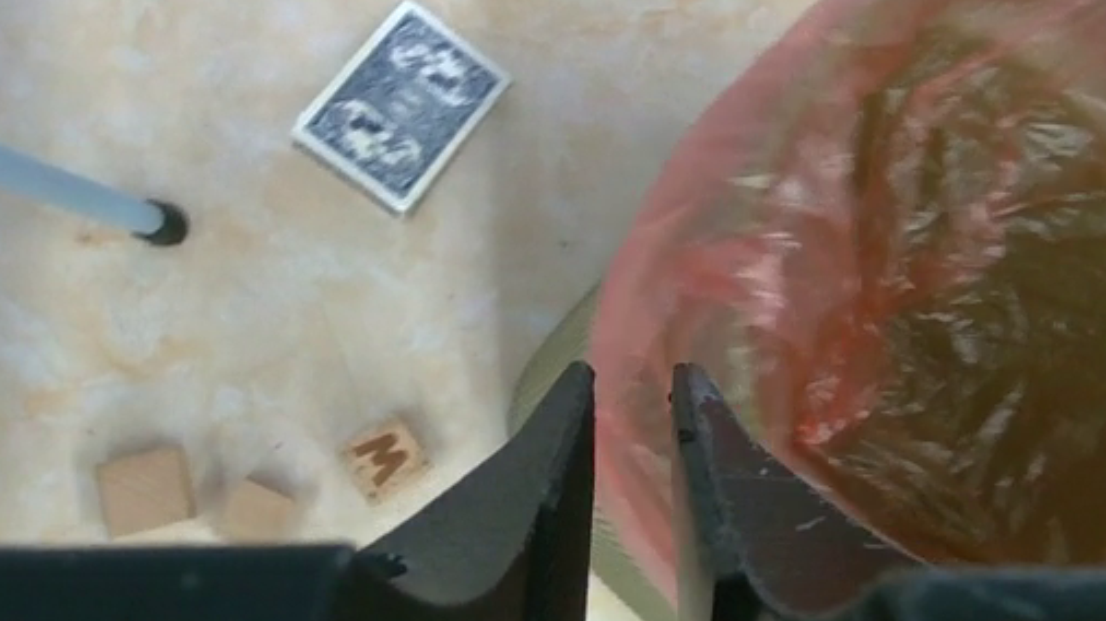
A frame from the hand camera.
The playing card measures 6 cm across.
